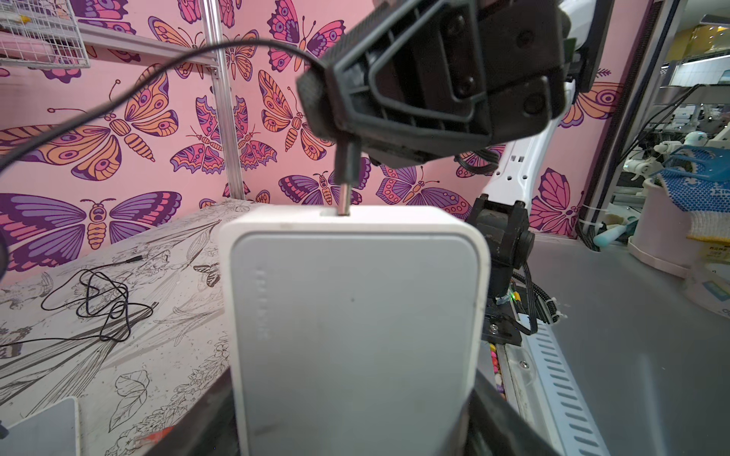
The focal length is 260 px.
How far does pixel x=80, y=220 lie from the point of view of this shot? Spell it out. Fifty-four centimetres
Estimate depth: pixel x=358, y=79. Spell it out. Seven centimetres
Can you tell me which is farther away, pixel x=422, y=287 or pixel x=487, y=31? Pixel x=487, y=31
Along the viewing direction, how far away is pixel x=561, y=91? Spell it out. Ten centimetres
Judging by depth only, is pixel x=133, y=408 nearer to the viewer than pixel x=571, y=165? Yep
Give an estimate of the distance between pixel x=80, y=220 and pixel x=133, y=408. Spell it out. Forty-seven centimetres
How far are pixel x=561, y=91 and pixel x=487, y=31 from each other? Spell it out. Four centimetres
